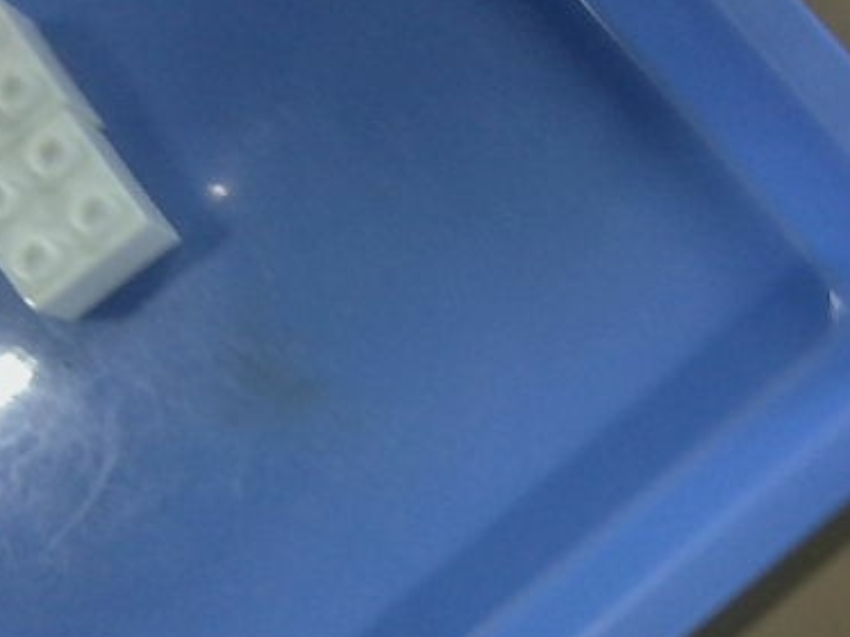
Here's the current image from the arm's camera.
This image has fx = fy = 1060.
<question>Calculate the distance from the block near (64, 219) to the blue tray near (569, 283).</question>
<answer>Looks like 0.110 m.</answer>
